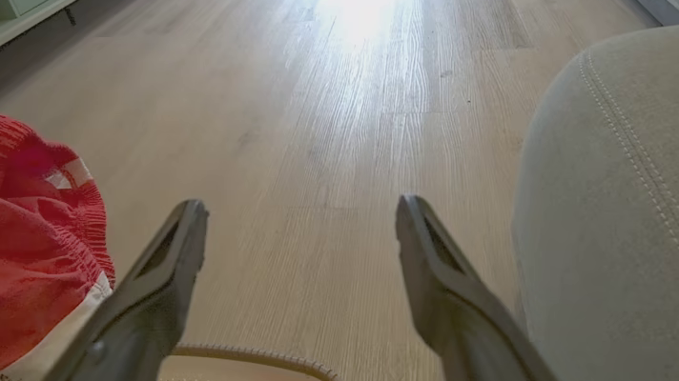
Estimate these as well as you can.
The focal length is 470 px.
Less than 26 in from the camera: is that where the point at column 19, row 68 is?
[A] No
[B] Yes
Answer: [A]
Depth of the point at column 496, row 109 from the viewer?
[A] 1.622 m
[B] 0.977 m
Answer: [B]
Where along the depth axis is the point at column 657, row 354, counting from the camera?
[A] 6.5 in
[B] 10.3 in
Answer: [B]
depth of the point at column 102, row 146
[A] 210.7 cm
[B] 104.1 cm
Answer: [B]
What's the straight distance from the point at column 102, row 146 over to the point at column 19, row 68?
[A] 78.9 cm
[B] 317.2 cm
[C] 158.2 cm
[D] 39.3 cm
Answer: [A]
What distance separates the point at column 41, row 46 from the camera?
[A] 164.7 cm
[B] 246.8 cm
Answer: [A]
